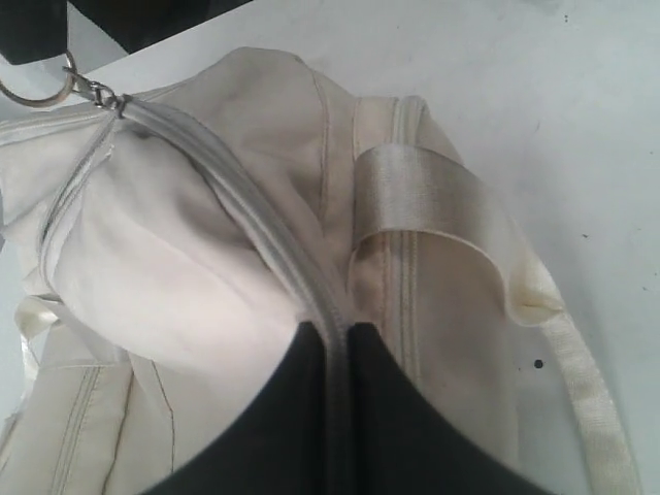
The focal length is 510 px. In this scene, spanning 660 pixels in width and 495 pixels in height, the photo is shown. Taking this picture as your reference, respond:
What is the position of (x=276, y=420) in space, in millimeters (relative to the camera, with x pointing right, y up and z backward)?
(-8, -29, -77)

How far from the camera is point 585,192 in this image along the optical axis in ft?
0.943

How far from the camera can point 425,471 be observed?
0.208 ft

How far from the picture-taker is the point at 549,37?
1.136ft

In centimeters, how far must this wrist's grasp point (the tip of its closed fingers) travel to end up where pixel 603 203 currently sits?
22.2

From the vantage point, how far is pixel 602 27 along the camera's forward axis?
12.94 inches

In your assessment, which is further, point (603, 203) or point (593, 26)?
point (593, 26)

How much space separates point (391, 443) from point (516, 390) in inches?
8.23

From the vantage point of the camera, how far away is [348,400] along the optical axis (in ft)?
0.294

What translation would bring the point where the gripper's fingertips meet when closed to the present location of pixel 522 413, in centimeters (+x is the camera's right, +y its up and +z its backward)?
(9.3, -6.0, -13.1)

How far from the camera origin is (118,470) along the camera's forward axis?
31.8 cm

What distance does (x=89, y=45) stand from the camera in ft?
2.590

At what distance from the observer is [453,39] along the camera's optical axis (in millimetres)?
388

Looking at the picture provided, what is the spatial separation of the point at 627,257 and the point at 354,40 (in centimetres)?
28.5

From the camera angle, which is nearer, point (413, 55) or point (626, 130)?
point (626, 130)

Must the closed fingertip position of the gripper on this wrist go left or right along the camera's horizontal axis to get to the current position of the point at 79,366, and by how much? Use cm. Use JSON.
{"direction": "left", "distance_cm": 17.7}

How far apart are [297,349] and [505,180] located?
24.9cm

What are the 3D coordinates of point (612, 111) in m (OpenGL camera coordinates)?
(0.166, 0.066, -0.301)

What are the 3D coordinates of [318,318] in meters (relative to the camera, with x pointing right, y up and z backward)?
(-0.002, -0.021, -0.116)

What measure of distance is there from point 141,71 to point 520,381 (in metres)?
0.542

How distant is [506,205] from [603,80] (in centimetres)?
9.7

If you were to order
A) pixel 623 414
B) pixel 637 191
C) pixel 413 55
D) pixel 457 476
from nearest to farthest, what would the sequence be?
1. pixel 457 476
2. pixel 623 414
3. pixel 637 191
4. pixel 413 55

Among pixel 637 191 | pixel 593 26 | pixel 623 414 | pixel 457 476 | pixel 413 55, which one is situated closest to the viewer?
pixel 457 476

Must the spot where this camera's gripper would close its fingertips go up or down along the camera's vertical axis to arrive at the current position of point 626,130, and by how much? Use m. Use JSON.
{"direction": "up", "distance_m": 0.085}

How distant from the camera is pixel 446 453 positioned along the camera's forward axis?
0.068 meters

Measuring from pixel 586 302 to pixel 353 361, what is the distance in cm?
20.9

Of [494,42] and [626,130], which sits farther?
[494,42]
